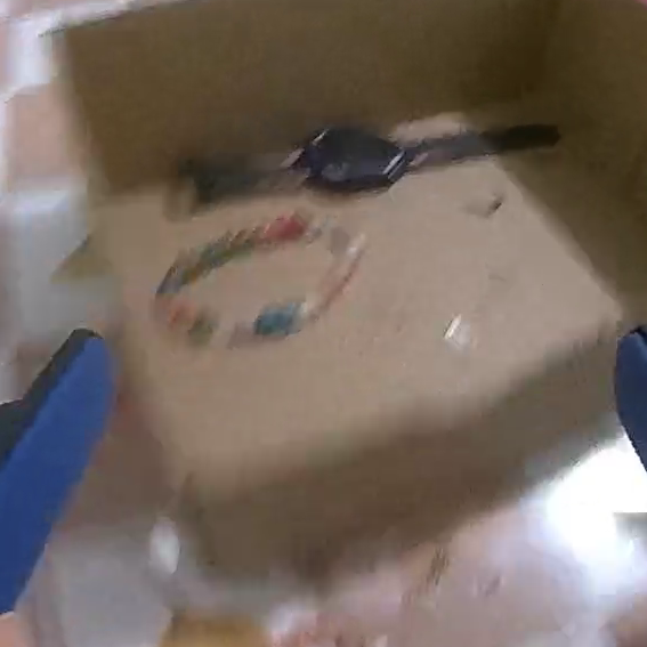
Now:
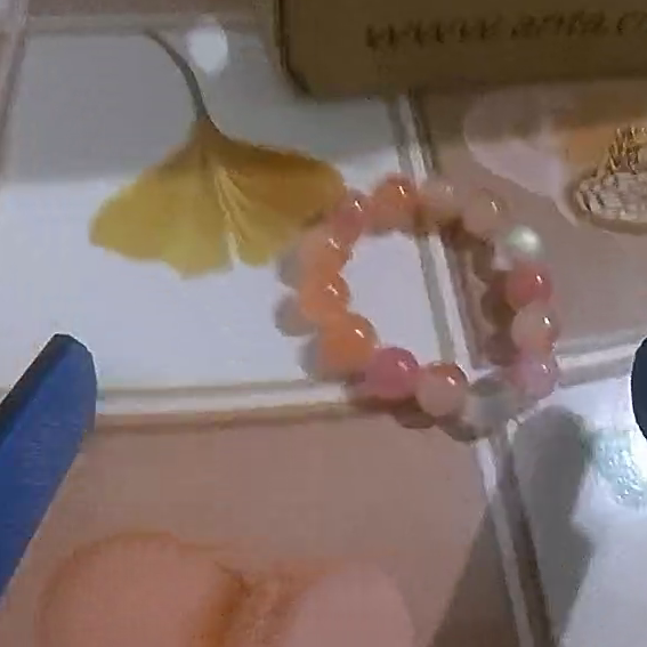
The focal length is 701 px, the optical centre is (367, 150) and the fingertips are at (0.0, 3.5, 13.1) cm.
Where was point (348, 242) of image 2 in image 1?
out of view
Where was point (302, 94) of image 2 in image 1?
[228, 573]
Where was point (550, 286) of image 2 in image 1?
out of view
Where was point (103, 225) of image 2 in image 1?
out of view
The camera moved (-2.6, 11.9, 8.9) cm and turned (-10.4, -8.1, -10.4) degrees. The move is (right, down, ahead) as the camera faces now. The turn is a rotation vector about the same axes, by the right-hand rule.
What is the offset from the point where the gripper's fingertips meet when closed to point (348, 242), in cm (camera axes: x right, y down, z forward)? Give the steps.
Same point in image 1: out of view, so can't triangulate
Depth by eye ≈ 13.9 cm
Right of the camera = (x − centre x) × depth ÷ focal length = (348 − 367) × 13.9 ÷ 701 = -0.4 cm
Down from the camera = (y − centre y) × depth ÷ focal length = (242 − 150) × 13.9 ÷ 701 = 1.8 cm
Offset = (right, down, depth) − fingertips = (-0.4, 1.8, 13.9) − (0.0, 3.5, 13.1) = (-0.4, -1.7, 0.8) cm
Would closing now pinch that exact spot? maybe
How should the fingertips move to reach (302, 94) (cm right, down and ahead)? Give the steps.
Same point in image 1: (228, 573)
Lens distortion: too large to triangulate
Depth by eye ≈ 16.1 cm
Right of the camera = (x − centre x) × depth ÷ focal length = (302 − 367) × 16.1 ÷ 701 = -1.5 cm
Down from the camera = (y − centre y) × depth ÷ focal length = (94 − 150) × 16.1 ÷ 701 = -1.3 cm
Offset = (right, down, depth) − fingertips = (-1.5, -1.3, 16.1) − (0.0, 3.5, 13.1) = (-1.5, -4.8, 3.0) cm
Would closing now pinch that exact spot? no
